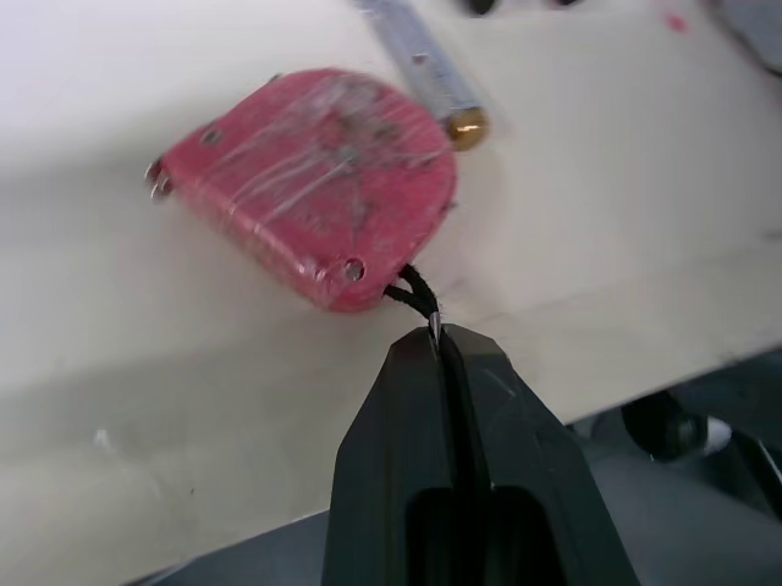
grip width for the tape measure: 0.06 m.
distance from camera to the tape measure: 0.10 m.
